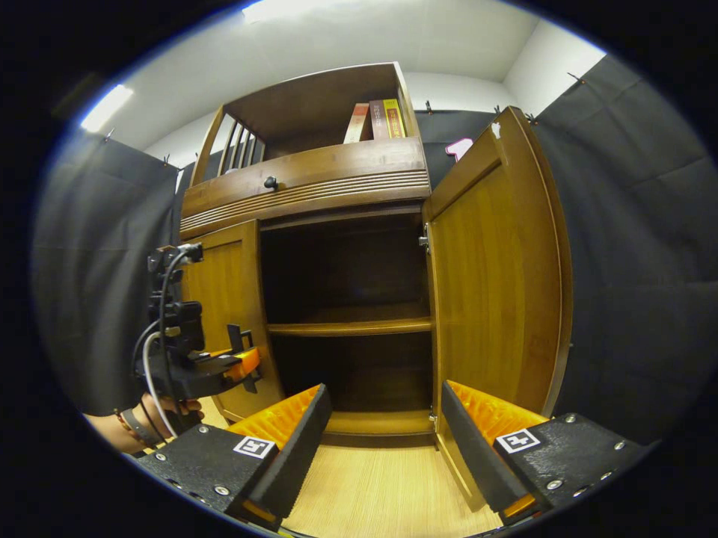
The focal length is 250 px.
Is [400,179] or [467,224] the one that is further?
[400,179]

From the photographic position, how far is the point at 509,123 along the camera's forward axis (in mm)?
105

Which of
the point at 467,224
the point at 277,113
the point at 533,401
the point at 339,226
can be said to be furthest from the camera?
the point at 277,113

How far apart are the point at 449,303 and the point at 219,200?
1.731ft

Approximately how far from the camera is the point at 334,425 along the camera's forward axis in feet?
1.613

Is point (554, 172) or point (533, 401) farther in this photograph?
point (554, 172)

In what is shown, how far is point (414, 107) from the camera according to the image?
948 millimetres

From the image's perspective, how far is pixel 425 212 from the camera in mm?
374

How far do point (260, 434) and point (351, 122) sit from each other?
2.515ft

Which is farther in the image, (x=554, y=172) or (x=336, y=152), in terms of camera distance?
(x=554, y=172)

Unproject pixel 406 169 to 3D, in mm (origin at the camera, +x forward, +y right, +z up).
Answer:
(389, 82, 202)

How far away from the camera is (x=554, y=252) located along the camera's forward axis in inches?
3.87

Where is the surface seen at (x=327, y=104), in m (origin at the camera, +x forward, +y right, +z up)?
(0.668, -0.129, 0.680)

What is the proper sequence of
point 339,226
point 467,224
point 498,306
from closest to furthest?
point 498,306, point 467,224, point 339,226

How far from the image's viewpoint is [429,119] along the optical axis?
0.924 m

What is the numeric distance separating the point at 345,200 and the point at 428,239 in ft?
0.537

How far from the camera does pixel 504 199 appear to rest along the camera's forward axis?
0.471 feet

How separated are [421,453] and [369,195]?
660 mm

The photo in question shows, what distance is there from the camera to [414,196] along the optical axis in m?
0.381

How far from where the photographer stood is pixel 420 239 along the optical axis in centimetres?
39.0

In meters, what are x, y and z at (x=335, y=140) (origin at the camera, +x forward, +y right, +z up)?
(0.855, -0.107, 0.605)

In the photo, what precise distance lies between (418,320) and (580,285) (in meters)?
0.875

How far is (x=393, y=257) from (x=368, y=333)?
0.403 m
